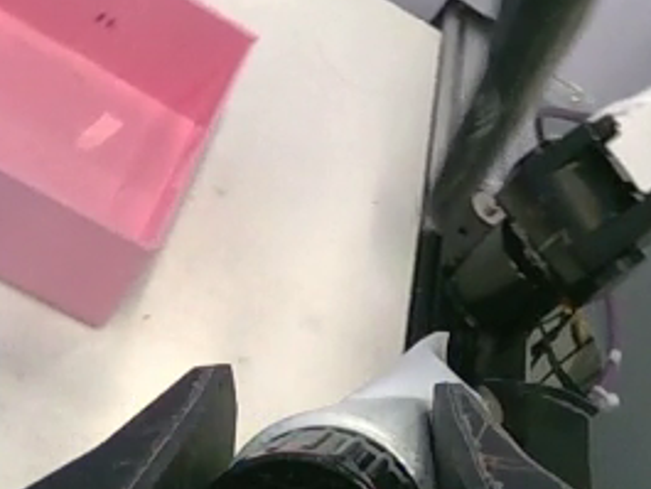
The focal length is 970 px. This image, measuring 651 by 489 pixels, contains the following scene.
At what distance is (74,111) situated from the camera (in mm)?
533

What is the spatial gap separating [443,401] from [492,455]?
0.075 ft

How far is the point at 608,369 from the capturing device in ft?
2.074

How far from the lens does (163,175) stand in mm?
537

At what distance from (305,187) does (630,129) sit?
0.201m

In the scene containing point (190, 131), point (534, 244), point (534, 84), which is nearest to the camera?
point (534, 84)

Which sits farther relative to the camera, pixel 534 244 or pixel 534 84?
pixel 534 244

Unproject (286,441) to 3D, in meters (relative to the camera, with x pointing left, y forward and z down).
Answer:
(0.005, 0.117, 0.024)

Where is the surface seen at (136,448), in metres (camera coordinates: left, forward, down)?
(0.021, 0.109, 0.023)

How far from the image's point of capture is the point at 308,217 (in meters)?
0.582

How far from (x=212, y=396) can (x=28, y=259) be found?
0.330m

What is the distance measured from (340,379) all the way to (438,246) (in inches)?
5.35

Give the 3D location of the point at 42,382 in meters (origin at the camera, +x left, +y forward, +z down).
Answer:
(0.127, 0.437, 0.062)

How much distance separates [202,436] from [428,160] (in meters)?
0.568

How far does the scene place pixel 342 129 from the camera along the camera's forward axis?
2.119ft

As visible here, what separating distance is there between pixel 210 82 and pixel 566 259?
8.70 inches

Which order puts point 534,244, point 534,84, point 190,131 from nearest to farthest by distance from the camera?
point 534,84
point 534,244
point 190,131

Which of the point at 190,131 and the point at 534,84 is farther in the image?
the point at 190,131

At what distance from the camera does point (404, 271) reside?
0.593m

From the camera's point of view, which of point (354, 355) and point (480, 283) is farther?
point (480, 283)

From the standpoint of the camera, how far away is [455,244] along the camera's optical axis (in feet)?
2.009

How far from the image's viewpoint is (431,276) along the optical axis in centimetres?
60.0

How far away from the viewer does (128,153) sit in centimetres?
53.5
